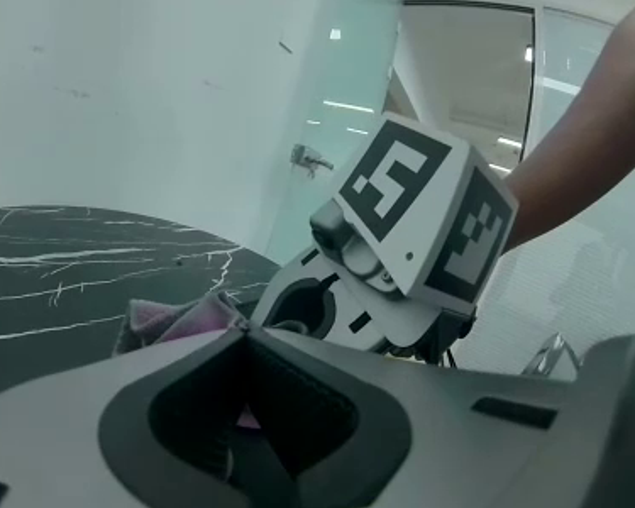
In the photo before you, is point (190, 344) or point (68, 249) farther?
point (68, 249)

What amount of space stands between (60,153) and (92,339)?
499 mm

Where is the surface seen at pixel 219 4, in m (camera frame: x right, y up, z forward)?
(-0.248, 0.753, 0.510)

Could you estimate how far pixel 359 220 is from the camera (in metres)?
0.134

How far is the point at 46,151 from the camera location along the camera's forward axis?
0.336 meters

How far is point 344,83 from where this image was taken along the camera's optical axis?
1.183m

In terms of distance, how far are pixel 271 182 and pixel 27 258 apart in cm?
90.6

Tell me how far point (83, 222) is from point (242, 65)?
2.309ft

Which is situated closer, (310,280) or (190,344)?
(190,344)

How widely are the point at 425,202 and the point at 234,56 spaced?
0.869m

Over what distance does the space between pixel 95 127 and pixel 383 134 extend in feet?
2.201

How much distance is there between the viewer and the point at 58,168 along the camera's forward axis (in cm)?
37.5

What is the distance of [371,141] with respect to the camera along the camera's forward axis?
143 mm

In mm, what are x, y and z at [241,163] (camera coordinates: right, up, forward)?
(-270, 331, 865)

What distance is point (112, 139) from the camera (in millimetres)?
463

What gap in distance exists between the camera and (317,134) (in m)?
1.168

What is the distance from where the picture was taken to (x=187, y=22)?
46.8 centimetres

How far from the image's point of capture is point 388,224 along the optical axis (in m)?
0.119

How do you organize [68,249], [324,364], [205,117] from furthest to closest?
[205,117]
[68,249]
[324,364]

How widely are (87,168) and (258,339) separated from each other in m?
0.673

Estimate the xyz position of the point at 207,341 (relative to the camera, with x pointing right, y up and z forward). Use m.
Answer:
(-0.042, -0.036, 0.095)

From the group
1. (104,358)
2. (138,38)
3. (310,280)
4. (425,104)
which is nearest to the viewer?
(310,280)

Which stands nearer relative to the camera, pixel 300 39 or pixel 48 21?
pixel 48 21
